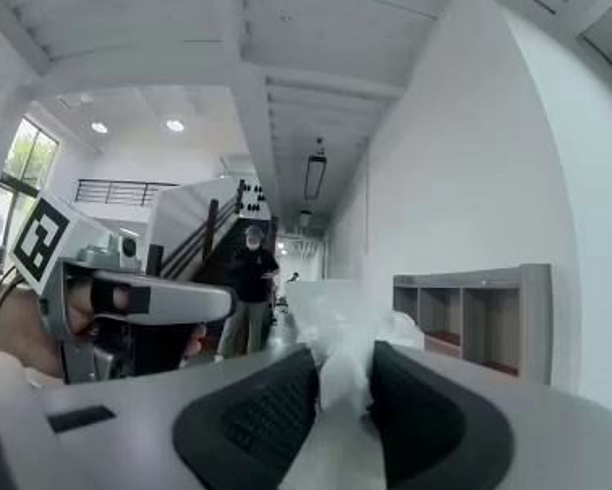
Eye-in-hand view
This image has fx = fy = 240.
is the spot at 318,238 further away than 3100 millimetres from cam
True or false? true
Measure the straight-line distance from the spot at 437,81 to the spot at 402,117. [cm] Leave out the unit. 53.3
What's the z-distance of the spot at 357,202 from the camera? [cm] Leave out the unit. 298.2
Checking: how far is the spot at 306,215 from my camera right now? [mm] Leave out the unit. 4780
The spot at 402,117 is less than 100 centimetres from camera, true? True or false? false
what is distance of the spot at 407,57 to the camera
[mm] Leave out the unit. 1398
